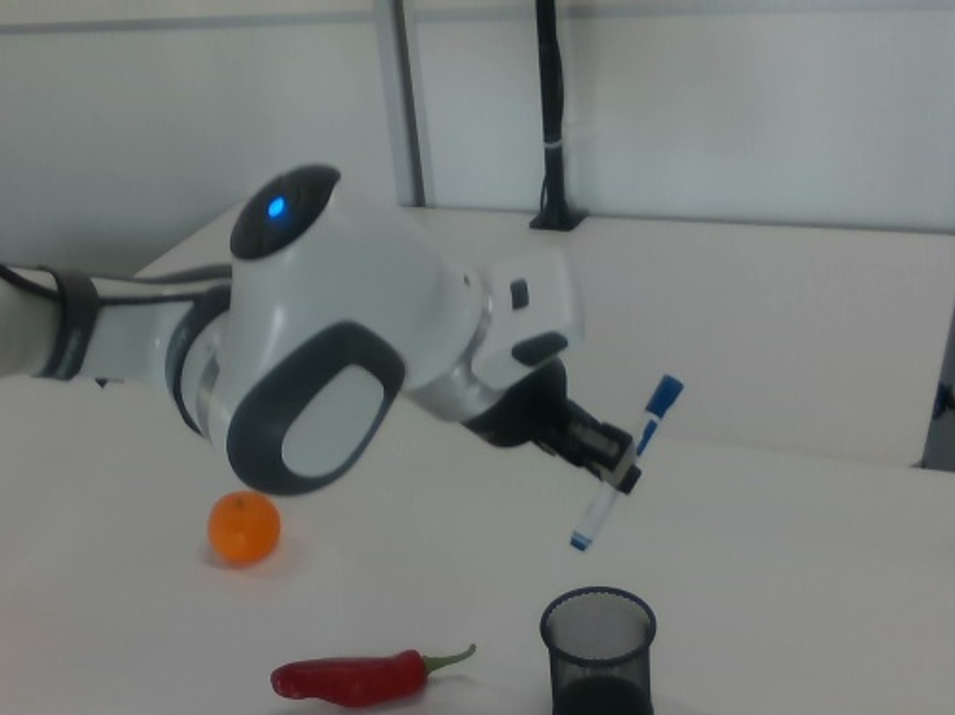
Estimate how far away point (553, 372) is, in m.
0.741
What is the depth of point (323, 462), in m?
0.653
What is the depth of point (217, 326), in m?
0.677
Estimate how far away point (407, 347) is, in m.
0.662
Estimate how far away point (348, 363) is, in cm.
62.8
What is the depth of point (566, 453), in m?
0.788
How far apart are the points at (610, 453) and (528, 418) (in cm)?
6.1
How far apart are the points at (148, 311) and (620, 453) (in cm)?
31.1
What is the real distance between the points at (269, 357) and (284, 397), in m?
0.024
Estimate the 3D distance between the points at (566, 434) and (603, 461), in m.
0.029
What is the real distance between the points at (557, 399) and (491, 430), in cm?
4.6
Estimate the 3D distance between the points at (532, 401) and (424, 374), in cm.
8.5
